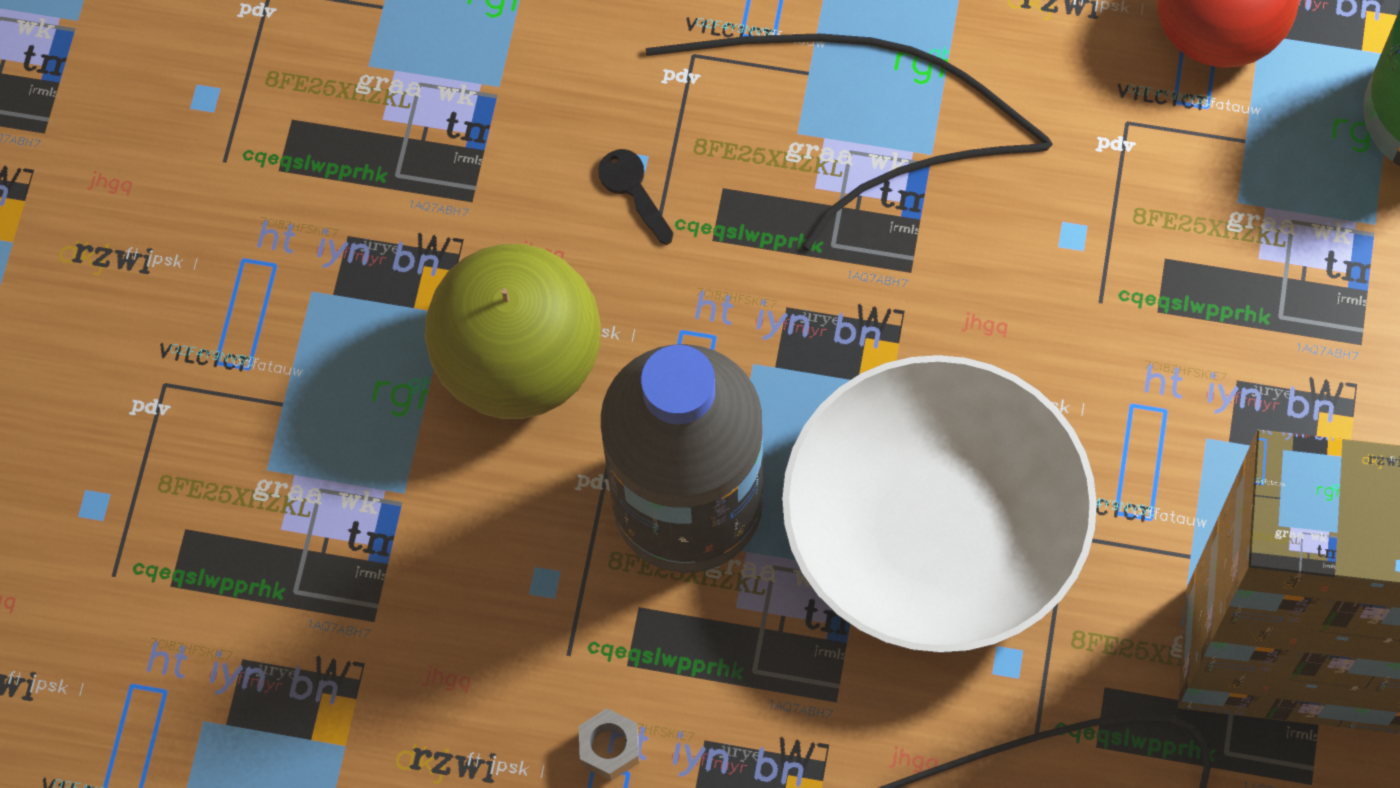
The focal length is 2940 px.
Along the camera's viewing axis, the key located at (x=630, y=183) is 1.40 metres out.
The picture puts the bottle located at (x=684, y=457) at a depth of 1.22 metres.
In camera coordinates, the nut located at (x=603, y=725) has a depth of 1.30 metres.
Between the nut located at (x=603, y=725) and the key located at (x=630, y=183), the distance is 0.27 metres.
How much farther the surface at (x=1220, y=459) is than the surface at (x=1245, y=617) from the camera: 0.18 metres.
